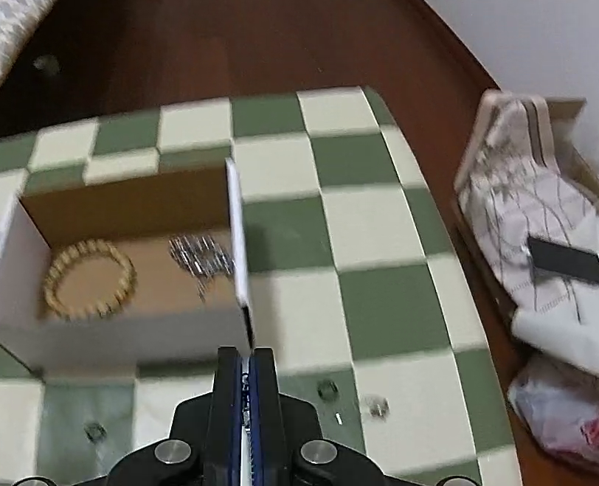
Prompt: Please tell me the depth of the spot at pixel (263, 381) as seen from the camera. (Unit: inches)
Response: 4.0 in

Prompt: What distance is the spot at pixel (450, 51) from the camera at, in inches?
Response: 53.9 in

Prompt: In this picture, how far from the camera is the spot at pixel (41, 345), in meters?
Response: 0.262 m

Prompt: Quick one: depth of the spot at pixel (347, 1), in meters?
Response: 1.610 m

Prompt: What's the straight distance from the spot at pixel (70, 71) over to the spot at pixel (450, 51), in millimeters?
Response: 1284 mm

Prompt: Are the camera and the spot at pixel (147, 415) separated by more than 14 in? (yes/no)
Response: no

